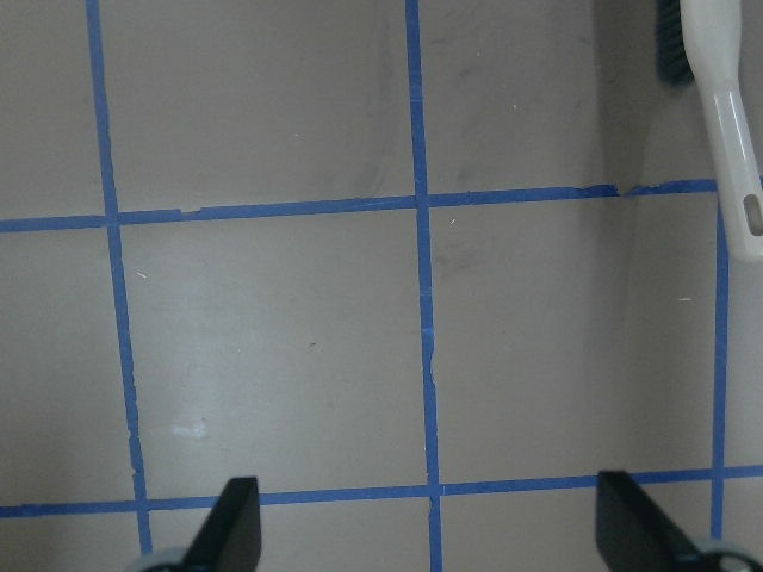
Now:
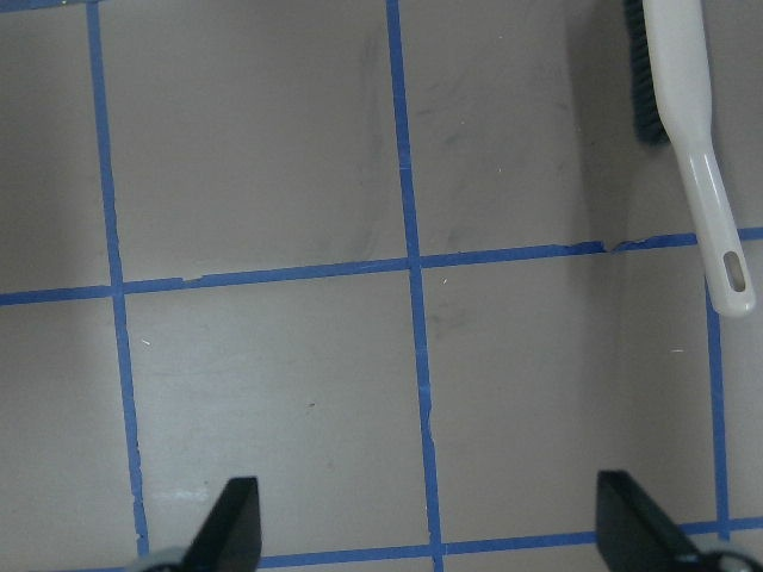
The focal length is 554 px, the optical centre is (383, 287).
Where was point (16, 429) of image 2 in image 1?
[7, 361]
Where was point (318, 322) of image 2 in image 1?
[321, 260]
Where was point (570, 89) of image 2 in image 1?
[592, 22]
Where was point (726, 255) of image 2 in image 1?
[746, 198]
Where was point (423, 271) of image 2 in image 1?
[431, 210]
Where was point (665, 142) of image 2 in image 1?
[687, 82]
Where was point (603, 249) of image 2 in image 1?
[616, 193]
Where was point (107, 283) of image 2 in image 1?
[102, 212]
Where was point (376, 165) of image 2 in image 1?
[385, 96]
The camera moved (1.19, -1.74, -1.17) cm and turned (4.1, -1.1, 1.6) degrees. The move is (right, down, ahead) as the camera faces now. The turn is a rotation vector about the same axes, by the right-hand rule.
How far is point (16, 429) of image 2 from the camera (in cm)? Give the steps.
Match in image 1: (7, 361)
Lens distortion: small
Without the rotation = (7, 361) rotated by (-4.1, 1.1, -1.6) degrees = (20, 411)
Disparity in y = 411 − 429 = -18 px
Pixels from centre = 411 − 287 = 124 px
Depth = (focal length × move down − pixels from centre × move ahead) / disparity = (554 × (-1.74) − 124 × (-1.17)) / (-18) = (-963.96 − (-145.08)) / (-18) = -818.88 / (-18) = 45.5 cm
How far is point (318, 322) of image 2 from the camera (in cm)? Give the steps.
Match in image 1: (321, 260)
Lens distortion: small
Without the rotation = (321, 260) rotated by (-4.1, 1.1, -1.6) degrees = (332, 301)
Disparity in y = 301 − 322 = -21 px
Pixels from centre = 301 − 287 = 14 px
Depth = (focal length × move down − pixels from centre × move ahead) / disparity = (554 × (-1.74) − 14 × (-1.17)) / (-21) = (-963.96 − (-16.38)) / (-21) = -947.58 / (-21) = 45.1 cm
